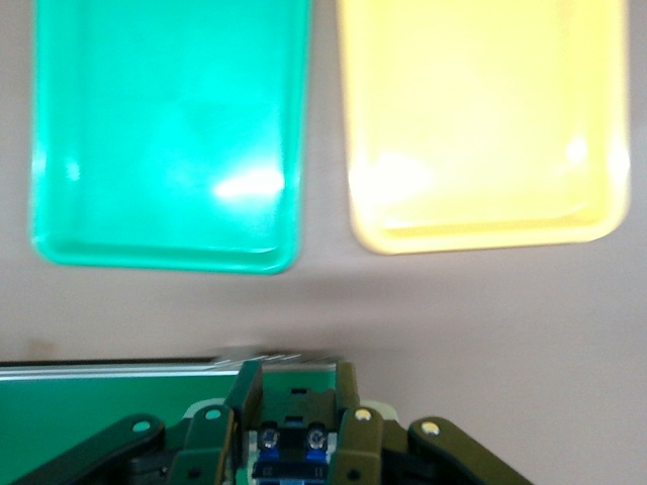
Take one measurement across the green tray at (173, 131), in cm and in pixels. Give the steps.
Real span ≈ 25.5 cm
Edges: (33, 131), (303, 137)
Span in the image = √((303 − 33)² + (137 − 131)²) = 270 px
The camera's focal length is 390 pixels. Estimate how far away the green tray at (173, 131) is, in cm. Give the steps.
Distance from the camera = focal length × real span ÷ span in the image = 390 × 25.5 ÷ 270 = 36.8 cm
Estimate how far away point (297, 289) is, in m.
0.404
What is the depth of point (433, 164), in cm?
39.9
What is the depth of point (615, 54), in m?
0.374
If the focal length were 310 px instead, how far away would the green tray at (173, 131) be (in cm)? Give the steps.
Distance from the camera = focal length × real span ÷ span in the image = 310 × 25.5 ÷ 270 = 29.3 cm
